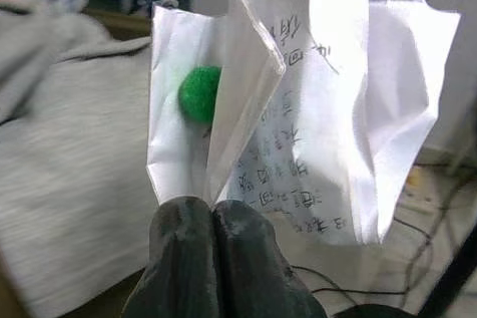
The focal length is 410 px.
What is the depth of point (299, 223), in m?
0.110
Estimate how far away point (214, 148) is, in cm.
12.2
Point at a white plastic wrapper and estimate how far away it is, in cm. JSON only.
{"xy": [316, 141], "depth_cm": 10.1}
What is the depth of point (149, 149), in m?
0.135
